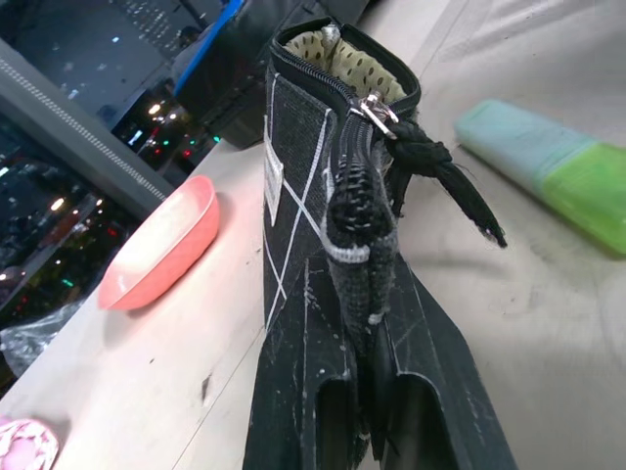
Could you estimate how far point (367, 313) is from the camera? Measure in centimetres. approx. 6.3 centimetres
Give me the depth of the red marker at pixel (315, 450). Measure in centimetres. This image doesn't seem to have a red marker in it.
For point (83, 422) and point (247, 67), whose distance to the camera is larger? point (247, 67)
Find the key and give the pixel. I can't find the key in this picture.
